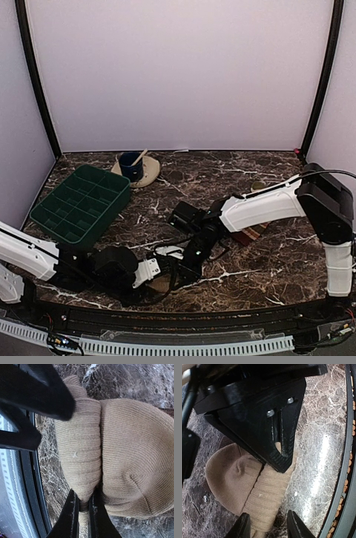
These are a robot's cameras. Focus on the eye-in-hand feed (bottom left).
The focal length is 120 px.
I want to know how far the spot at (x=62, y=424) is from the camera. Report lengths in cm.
about 7.0 cm
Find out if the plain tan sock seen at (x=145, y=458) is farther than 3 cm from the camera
yes
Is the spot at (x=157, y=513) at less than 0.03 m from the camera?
no
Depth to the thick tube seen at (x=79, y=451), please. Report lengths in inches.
about 2.7 in
